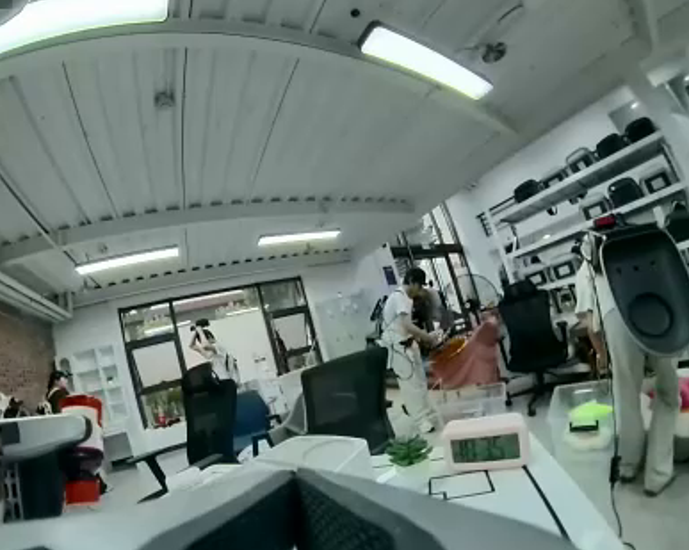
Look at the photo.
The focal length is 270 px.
Point column 518, row 470 has a depth from the camera of 0.31 m.
Point column 460, row 481 lies at roughly 0.33 m from the camera.
When point column 191, row 198 and point column 330, row 404 are compared by camera distance, the farther is point column 191, row 198.
